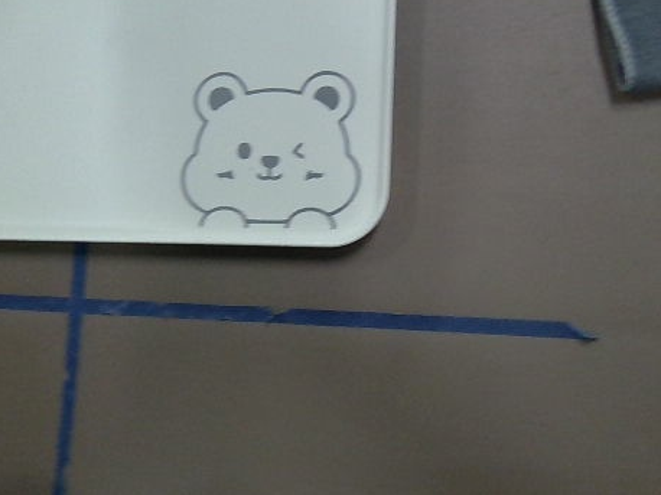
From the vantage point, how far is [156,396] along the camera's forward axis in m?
0.419

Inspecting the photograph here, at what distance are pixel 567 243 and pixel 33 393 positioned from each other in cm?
34.7

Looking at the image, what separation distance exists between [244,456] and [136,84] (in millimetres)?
247

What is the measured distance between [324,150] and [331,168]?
0.47 inches

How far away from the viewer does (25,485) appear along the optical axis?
16.80 inches

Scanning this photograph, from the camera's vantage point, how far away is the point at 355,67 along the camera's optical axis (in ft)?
1.367

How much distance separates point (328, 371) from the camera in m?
0.406

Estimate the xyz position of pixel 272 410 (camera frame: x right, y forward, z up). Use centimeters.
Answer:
(-3.6, 40.9, -10.0)

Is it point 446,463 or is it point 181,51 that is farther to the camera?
point 181,51

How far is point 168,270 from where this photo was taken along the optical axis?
1.392 feet

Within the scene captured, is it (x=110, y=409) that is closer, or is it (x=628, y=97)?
(x=628, y=97)

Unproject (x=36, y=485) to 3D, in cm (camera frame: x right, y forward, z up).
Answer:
(-18.7, 42.6, -15.2)

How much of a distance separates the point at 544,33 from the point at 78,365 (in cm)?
35.6

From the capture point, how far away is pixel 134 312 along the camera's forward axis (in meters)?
0.425

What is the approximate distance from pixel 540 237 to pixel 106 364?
0.922ft

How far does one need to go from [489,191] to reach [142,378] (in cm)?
24.5

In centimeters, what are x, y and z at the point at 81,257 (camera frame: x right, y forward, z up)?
(-16.0, 43.3, -0.7)

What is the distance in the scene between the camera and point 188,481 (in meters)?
0.413

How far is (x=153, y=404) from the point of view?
1.375 ft

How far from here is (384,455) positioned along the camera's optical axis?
398 millimetres

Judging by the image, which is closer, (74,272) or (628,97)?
(628,97)
